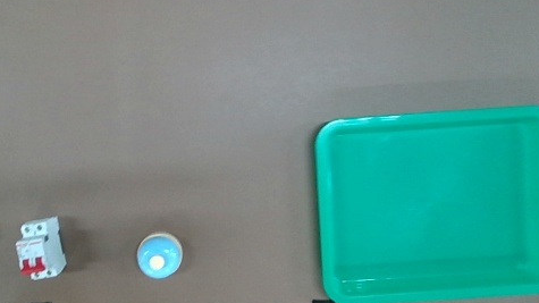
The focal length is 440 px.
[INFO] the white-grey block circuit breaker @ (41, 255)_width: 6.2 cm
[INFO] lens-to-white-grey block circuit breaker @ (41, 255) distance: 57.7 cm
